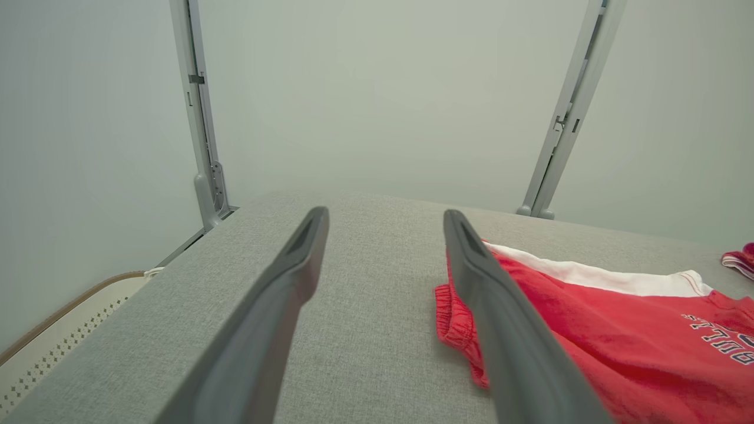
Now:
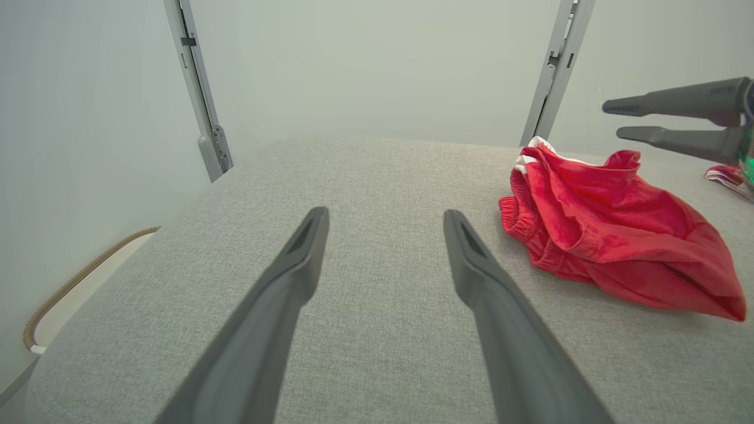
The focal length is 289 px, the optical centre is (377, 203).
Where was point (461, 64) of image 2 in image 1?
[467, 122]
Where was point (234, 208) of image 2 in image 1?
[217, 281]
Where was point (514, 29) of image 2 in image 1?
[521, 93]
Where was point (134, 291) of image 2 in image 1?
[87, 390]
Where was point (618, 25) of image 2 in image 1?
[623, 95]
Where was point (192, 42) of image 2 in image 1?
[200, 80]
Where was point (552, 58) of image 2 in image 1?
[558, 122]
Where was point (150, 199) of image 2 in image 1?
[134, 239]
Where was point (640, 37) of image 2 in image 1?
[645, 108]
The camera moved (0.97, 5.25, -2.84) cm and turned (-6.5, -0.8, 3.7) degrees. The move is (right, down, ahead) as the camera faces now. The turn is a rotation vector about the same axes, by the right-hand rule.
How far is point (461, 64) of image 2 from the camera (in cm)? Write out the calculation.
Match in image 1: (467, 122)
Lens distortion: small
Without the rotation = (467, 122) rotated by (6.5, 0.8, -3.7) degrees = (468, 79)
Shift in y = 79 − 64 = 15 px
Pixels from centre = 79 − 203 = -124 px
Depth = (focal length × move down − pixels from centre × move ahead) ÷ shift = (289 × 5.25 − (-124) × (-2.84)) ÷ 15 = (1517.25 − 352.16) ÷ 15 = 1165.09 ÷ 15 = 77.7 cm
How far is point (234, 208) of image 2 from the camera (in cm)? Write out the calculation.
Match in image 1: (217, 281)
Lens distortion: small
Without the rotation = (217, 281) rotated by (6.5, 0.8, -3.7) degrees = (230, 256)
Shift in y = 256 − 208 = 48 px
Pixels from centre = 256 − 203 = 53 px
Depth = (focal length × move down − pixels from centre × move ahead) ÷ shift = (289 × 5.25 − 53 × (-2.84)) ÷ 48 = (1517.25 − (-150.52)) ÷ 48 = 1667.77 ÷ 48 = 34.7 cm
